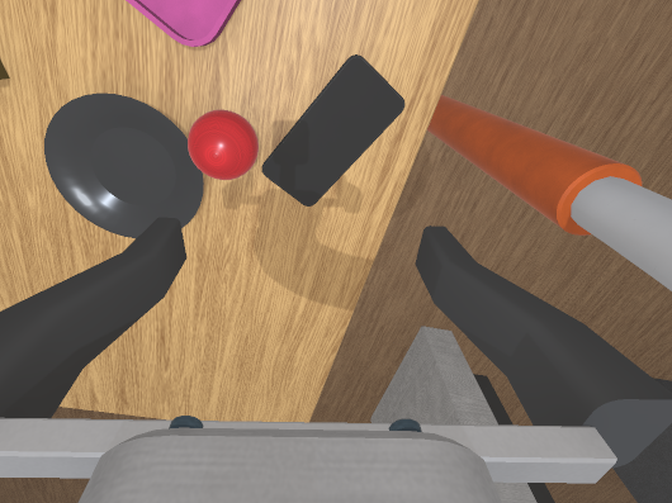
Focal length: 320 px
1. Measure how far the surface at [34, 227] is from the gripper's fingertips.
Close to 0.437 m.
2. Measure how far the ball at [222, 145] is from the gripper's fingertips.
Close to 0.199 m.
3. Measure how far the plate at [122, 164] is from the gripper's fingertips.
Close to 0.322 m.
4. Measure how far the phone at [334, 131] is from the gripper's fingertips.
Close to 0.243 m.
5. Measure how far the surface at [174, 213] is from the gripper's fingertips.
Close to 0.302 m.
